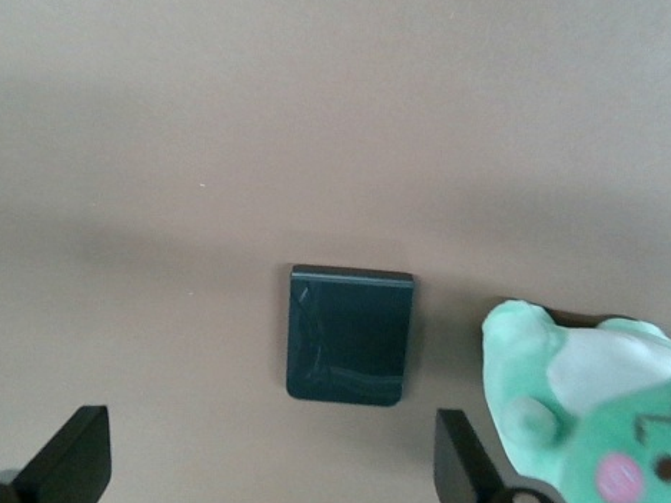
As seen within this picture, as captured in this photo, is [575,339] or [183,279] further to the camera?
[183,279]

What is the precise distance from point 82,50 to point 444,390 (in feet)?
0.975

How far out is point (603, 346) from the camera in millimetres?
275

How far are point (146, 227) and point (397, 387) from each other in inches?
7.12

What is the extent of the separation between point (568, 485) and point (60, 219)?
0.986ft

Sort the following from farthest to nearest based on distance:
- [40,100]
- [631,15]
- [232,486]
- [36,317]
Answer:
1. [232,486]
2. [36,317]
3. [40,100]
4. [631,15]

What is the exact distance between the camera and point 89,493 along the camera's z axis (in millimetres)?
138

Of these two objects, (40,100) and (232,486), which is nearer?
(40,100)

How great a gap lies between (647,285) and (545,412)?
0.420 ft

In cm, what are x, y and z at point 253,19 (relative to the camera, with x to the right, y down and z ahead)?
(-4.4, -12.4, 28.8)

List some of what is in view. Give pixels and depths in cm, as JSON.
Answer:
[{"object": "pale green plush toy", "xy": [613, 420], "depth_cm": 21.2}, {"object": "phone", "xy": [351, 336], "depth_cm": 33.5}]

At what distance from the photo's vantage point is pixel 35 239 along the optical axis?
13.17 inches

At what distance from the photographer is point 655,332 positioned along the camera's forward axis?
1.054 feet

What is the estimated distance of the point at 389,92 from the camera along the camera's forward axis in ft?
0.979

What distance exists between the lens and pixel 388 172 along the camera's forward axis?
313 millimetres

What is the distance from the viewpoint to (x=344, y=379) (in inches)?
13.56

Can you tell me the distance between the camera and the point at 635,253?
0.323 metres

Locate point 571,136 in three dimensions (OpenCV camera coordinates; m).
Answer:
(0.129, -0.063, 0.303)
